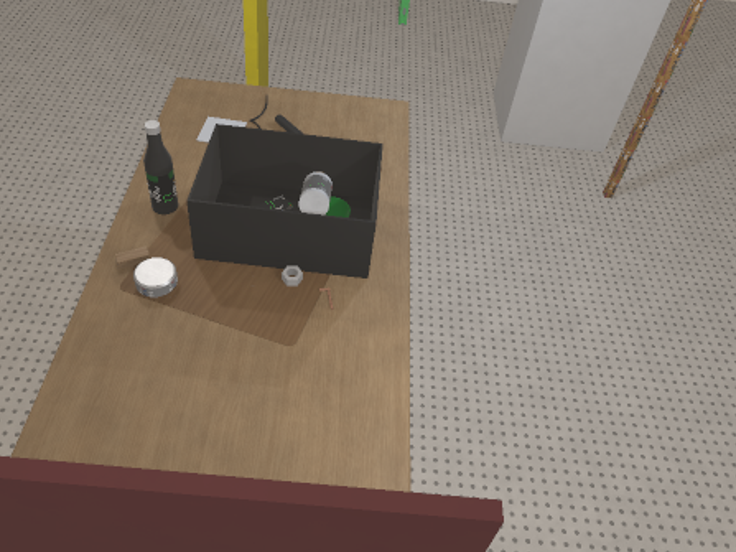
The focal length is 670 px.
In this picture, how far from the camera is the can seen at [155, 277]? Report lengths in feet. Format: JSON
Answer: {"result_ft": 4.5}
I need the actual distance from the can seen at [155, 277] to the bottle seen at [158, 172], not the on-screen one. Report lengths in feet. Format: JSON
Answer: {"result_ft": 0.8}
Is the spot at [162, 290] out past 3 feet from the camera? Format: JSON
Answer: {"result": true}
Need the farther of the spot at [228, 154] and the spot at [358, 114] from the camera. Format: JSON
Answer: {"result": "spot at [358, 114]"}
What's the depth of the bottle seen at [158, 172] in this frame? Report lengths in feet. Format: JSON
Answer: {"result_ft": 4.7}
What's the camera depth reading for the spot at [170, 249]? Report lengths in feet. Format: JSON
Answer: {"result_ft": 4.8}
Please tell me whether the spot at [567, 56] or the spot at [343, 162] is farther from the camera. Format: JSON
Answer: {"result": "spot at [567, 56]"}
